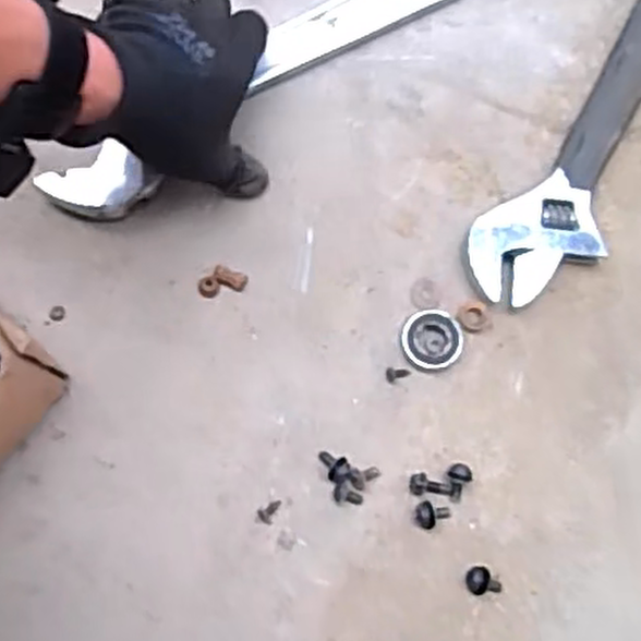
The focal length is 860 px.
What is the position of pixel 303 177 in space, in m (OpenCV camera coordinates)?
(-0.011, -0.089, 0.524)

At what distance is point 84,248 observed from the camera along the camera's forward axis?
1.669 ft

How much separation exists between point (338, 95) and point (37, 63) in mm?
230

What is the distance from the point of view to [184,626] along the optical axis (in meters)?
0.464

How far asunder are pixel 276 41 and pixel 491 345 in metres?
0.231

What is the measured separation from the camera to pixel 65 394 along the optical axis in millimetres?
488

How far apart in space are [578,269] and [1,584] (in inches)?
14.72

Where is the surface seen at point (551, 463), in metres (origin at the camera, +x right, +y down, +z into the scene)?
(0.130, 0.081, 0.494)

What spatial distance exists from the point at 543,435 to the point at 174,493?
21.2cm

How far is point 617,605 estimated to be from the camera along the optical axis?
47.7cm

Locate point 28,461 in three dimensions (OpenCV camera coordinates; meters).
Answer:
(-0.165, 0.079, 0.481)

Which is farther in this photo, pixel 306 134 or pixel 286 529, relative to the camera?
pixel 306 134

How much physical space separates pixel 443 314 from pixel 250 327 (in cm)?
11.3

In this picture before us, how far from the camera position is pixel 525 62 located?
54.9 centimetres

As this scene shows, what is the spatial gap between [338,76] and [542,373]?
8.75 inches

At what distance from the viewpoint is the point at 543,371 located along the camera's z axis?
505mm

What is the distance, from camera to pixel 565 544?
1.588 ft

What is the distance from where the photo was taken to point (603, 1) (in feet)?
1.845

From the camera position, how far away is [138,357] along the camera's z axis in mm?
500
